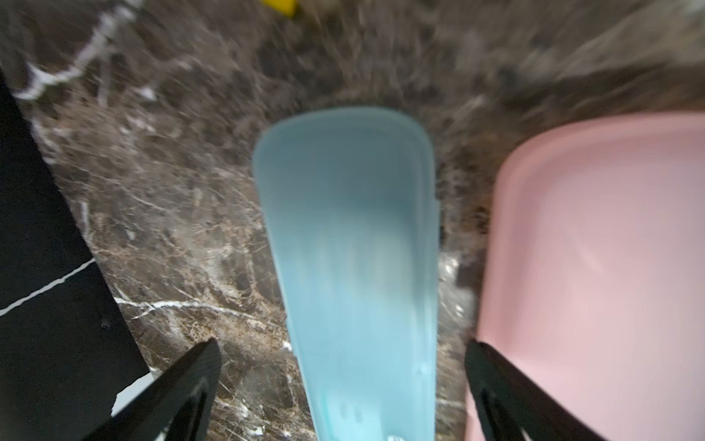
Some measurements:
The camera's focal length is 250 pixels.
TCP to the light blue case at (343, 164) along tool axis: 1.9in
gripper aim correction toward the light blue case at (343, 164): left 0.0in, then up 2.2in
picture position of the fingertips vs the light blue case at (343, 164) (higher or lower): lower
